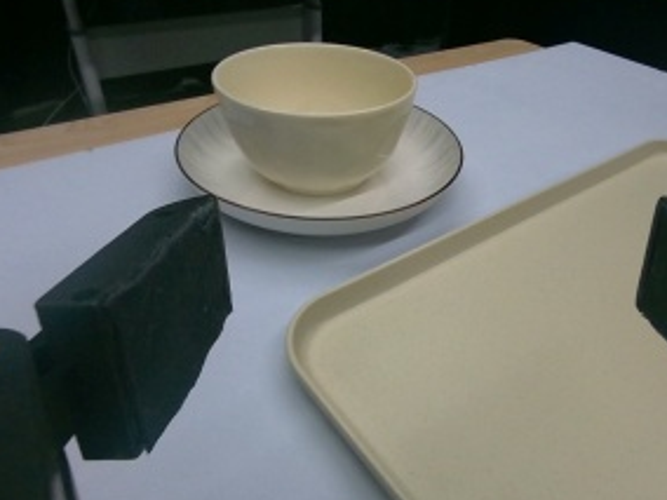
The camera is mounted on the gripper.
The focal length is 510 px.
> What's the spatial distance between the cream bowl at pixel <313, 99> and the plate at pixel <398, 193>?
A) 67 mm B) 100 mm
B) 100 mm
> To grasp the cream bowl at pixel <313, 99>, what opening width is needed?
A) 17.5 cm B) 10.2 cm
B) 10.2 cm
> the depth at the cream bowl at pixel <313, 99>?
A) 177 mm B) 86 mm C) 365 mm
C) 365 mm
